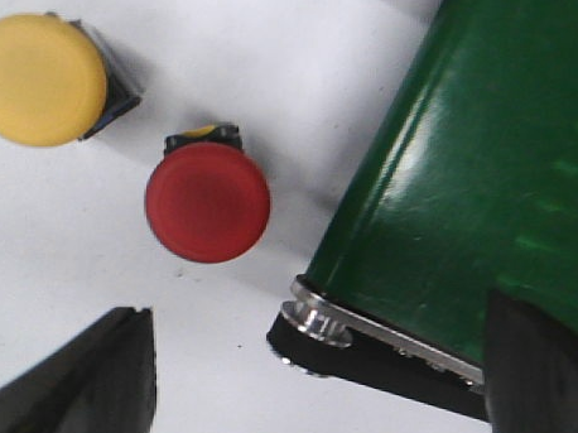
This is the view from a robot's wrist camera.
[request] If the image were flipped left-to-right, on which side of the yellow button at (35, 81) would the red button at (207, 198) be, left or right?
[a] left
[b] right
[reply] a
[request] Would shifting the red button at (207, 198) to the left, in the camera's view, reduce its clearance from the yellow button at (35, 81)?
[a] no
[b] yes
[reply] b
